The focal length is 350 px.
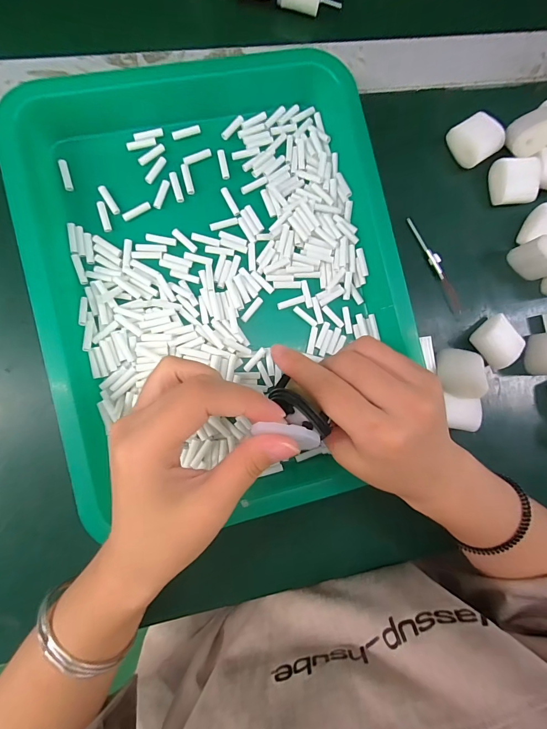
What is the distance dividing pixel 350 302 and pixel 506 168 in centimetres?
17.7

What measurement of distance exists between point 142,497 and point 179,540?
0.03m

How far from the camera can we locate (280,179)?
0.28 metres

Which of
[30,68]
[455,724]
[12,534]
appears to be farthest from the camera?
[30,68]

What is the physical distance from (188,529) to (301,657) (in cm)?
15.3

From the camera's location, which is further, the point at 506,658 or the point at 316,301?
the point at 316,301

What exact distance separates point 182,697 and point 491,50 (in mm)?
605

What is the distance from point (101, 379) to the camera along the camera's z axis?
25.5 centimetres

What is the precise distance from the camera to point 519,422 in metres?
0.30

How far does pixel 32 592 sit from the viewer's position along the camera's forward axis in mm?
244

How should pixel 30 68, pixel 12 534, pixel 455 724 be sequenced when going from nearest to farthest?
pixel 455 724, pixel 12 534, pixel 30 68

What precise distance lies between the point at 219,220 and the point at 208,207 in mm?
14

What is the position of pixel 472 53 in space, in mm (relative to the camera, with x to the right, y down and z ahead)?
(182, -284, 316)

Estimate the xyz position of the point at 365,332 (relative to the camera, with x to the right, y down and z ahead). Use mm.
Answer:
(75, -26, 282)

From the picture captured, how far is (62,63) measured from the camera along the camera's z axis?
27.4 centimetres

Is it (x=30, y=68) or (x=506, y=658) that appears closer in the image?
(x=506, y=658)

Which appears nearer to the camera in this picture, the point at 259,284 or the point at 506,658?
the point at 506,658

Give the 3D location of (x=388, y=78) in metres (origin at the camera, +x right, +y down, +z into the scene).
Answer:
(0.101, -0.251, 0.304)

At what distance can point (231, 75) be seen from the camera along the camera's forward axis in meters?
0.28

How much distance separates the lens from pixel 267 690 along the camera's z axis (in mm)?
216

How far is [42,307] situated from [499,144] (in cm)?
38.2

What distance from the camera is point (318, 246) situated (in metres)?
0.28

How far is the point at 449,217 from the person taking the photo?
30.5 cm
